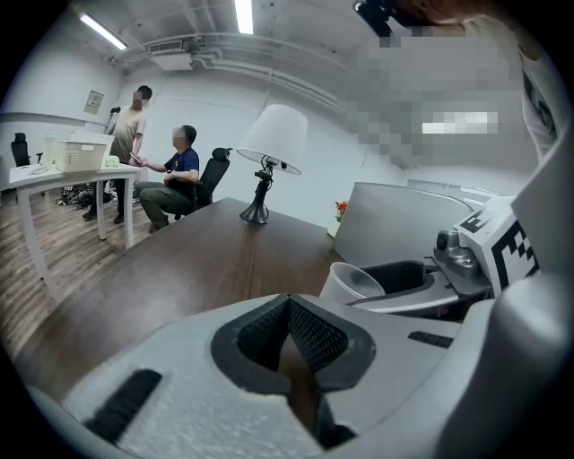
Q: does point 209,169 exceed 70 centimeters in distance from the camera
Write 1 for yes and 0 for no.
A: 1
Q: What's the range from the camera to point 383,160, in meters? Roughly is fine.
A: 2.74 meters.
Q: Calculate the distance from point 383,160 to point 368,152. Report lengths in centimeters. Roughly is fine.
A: 51 centimeters.
